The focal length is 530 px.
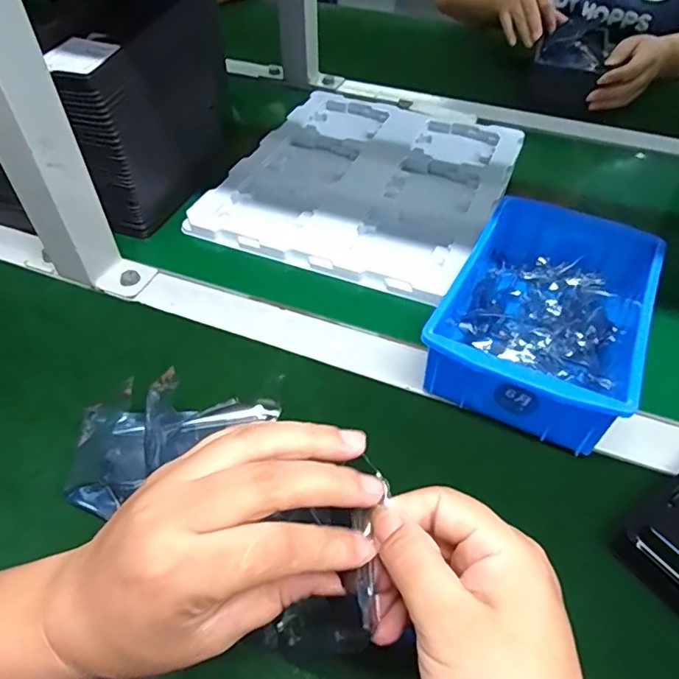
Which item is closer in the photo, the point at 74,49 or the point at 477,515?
the point at 477,515

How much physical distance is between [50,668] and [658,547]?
0.299 metres

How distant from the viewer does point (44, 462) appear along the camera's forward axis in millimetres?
347

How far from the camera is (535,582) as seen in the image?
188 mm

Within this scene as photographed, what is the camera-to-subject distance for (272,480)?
0.613 feet

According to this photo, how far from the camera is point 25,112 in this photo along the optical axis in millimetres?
346

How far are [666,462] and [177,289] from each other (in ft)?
1.300

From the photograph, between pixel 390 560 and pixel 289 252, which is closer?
pixel 390 560

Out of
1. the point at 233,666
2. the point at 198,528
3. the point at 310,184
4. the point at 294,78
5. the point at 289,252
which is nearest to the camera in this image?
the point at 198,528

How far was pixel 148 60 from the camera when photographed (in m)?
0.426

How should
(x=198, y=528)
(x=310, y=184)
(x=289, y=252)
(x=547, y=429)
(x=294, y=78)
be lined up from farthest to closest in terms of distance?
(x=294, y=78), (x=310, y=184), (x=289, y=252), (x=547, y=429), (x=198, y=528)

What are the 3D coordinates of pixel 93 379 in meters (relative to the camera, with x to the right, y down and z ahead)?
(-0.183, 0.030, 0.392)

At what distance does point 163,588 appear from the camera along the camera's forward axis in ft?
0.577

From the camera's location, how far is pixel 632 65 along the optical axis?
2.185 ft

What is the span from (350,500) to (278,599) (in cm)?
5.0

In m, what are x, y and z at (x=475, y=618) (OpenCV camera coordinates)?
(0.047, 0.096, 0.181)

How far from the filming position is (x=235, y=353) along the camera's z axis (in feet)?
1.366

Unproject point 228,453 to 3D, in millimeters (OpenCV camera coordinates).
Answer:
(-42, 43, 200)

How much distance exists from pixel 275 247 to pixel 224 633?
359 mm

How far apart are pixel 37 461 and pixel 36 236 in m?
0.248

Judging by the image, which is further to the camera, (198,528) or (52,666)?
(52,666)

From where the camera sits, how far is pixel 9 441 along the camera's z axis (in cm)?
35.8

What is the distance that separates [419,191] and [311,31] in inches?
13.15
